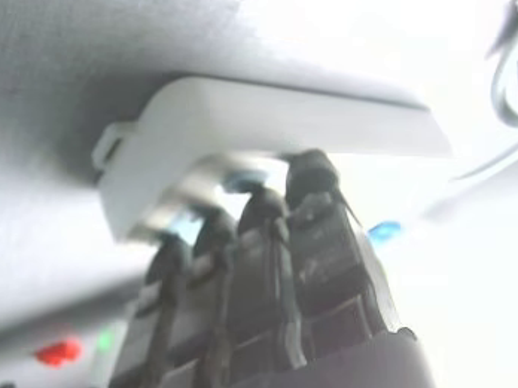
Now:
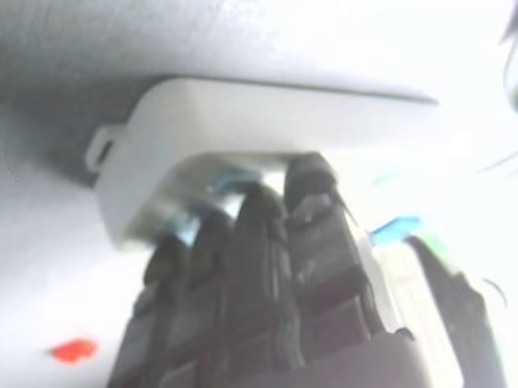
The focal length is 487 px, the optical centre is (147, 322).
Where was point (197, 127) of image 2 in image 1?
[212, 124]
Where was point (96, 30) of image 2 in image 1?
[117, 24]
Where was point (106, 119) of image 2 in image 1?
[116, 116]
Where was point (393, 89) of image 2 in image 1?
[389, 96]
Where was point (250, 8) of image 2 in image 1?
[267, 8]
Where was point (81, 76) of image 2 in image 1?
[97, 70]
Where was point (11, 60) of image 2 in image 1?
[30, 50]
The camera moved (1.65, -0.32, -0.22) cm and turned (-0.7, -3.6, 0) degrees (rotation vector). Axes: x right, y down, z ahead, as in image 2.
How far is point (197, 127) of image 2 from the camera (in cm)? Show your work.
In image 1: (212, 124)
Lens distortion: small
With the camera's turn undone = (212, 124) rotated by (0.7, 3.6, 0) degrees = (244, 115)
Shift in x = 244 - 197 = 47 px
Pixels from centre = 244 - 147 = 97 px
Depth = (focal length × move right - pixels from centre × move ahead) / shift = (487 × 1.65 - 97 × (-0.22)) / 47 = (803.55 - (-21.34)) / 47 = 824.89 / 47 = 17.6 cm
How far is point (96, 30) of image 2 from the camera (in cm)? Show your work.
In image 1: (117, 24)
Lens distortion: small
With the camera's turn undone = (117, 24) rotated by (0.7, 3.6, 0) degrees = (148, 16)
Shift in x = 148 - 96 = 52 px
Pixels from centre = 148 - 147 = 1 px
Depth = (focal length × move right - pixels from centre × move ahead) / shift = (487 × 1.65 - 1 × (-0.22)) / 52 = (803.55 - (-0.22)) / 52 = 803.77 / 52 = 15.5 cm
